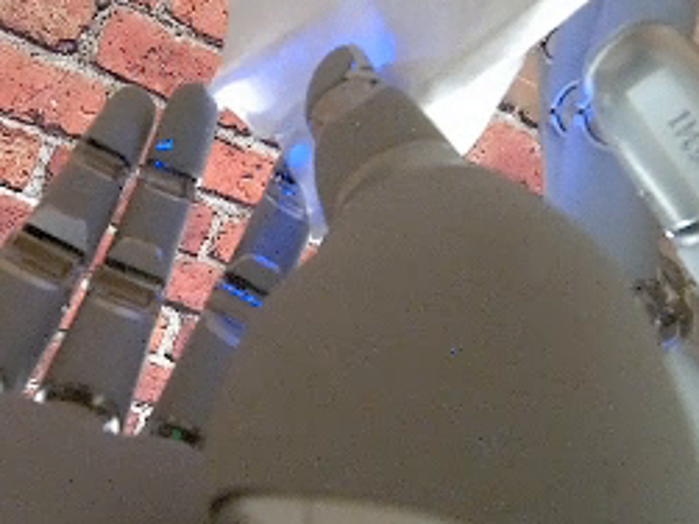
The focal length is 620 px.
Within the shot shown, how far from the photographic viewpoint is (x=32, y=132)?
56.7 cm

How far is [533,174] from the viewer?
846mm

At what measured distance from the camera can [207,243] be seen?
0.687 m

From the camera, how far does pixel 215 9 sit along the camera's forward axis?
605 mm

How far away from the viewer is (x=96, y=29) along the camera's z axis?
56.3cm

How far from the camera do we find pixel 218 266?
2.300 feet
